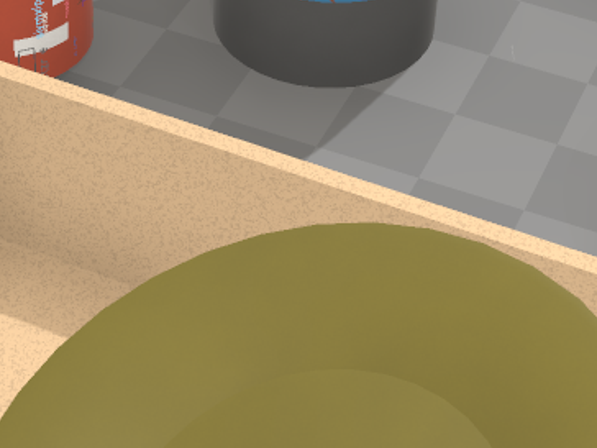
[request] Say which is more distant from the camera: the point at (373,317) or the point at (487,179).
[reply] point at (487,179)
[request] Estimate depth: the point at (255,118). Report lengths in millimeters. No need to be exact.
[reply] 705
[request] distance camera the point at (191,91)
Report lengths in millimeters. No need to be exact.
[reply] 715
[request] Give the 3D distance separating the point at (373,317) and the point at (191,91). Report lengths in millimeters. No need to be exact.
[reply] 233
[request] Which is nearer to us in this shot, the point at (453,294) or the point at (274,179)?
[reply] point at (453,294)
